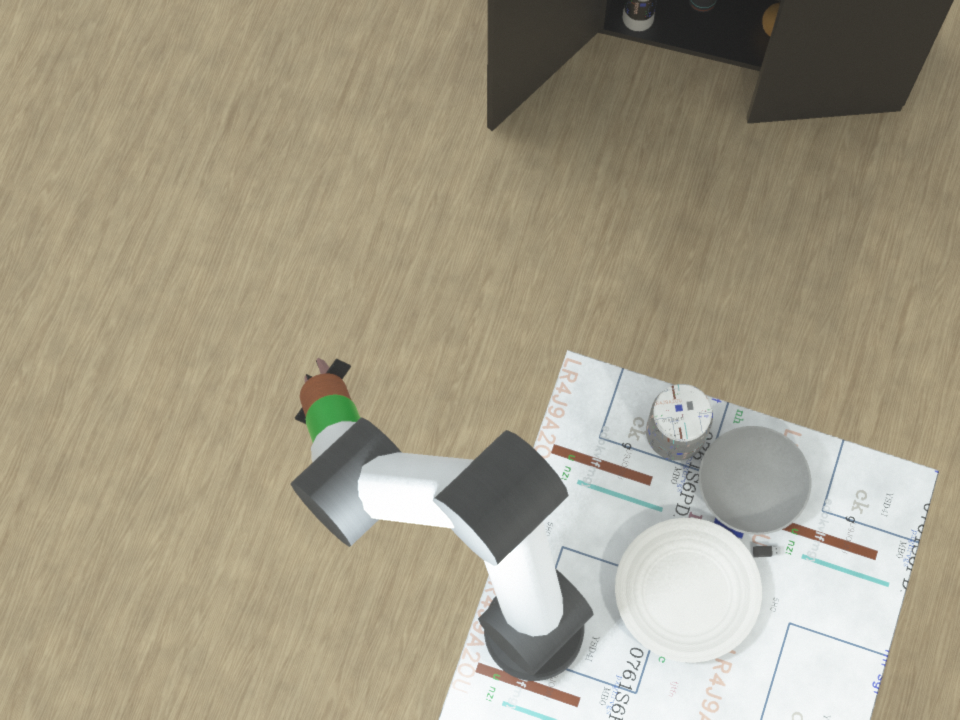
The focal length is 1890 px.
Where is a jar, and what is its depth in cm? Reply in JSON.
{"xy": [679, 422], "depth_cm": 258.8}
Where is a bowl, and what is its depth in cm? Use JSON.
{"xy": [755, 480], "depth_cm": 266.4}
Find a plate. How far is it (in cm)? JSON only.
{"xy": [688, 590], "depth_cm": 261.3}
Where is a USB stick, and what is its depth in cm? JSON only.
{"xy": [766, 551], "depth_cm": 262.4}
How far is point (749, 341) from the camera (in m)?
3.441
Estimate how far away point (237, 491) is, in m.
3.350
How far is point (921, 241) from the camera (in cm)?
350.4
